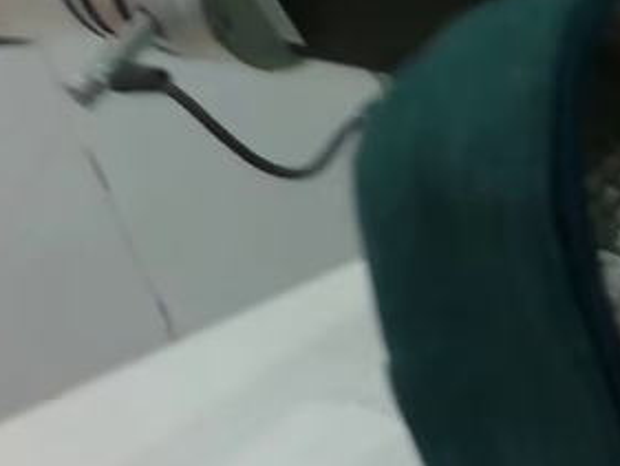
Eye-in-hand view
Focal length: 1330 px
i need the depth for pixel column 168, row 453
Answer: 1.9 feet
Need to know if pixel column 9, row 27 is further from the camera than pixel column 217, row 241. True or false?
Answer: False
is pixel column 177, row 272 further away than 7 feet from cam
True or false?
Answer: False
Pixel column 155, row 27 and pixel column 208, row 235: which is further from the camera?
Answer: Pixel column 208, row 235
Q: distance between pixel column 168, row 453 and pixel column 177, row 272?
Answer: 2.9 feet
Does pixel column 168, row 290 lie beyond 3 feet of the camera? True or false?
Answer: True
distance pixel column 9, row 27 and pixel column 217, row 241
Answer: 3.3 feet
